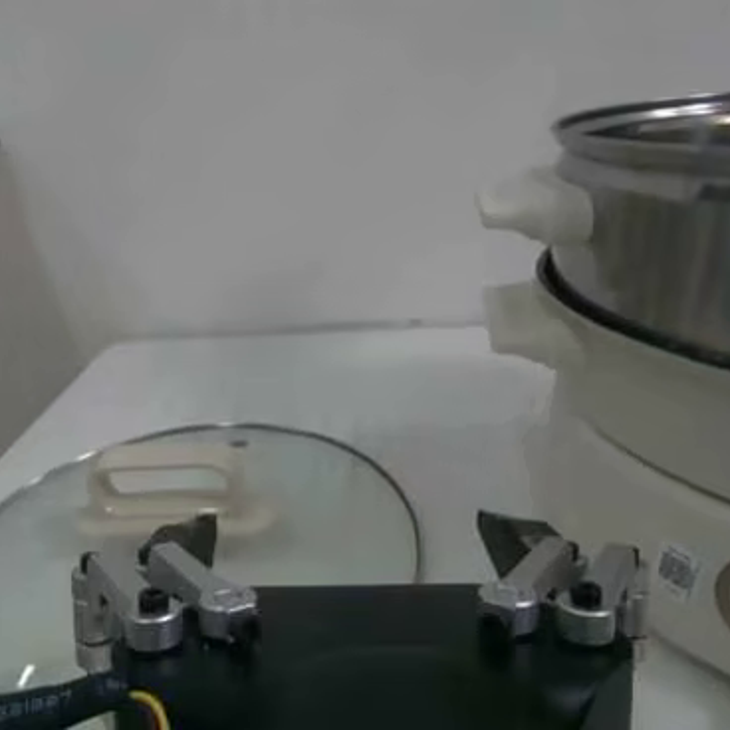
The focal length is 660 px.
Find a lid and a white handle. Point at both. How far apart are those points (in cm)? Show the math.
Lid: at (316, 516), depth ≈ 41.0 cm
White handle: at (532, 336), depth ≈ 30.5 cm
Difference in the image plane ≈ 14.6 cm
Depth difference = 41.0 − 30.5 = 10.5 cm
Straight-line distance = √(difference in the image plane² + depth difference²) = √(14.6² + 10.5²) = 18.0 cm
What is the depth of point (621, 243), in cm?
25.5
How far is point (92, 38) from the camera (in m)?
0.601
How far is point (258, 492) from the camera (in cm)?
43.7
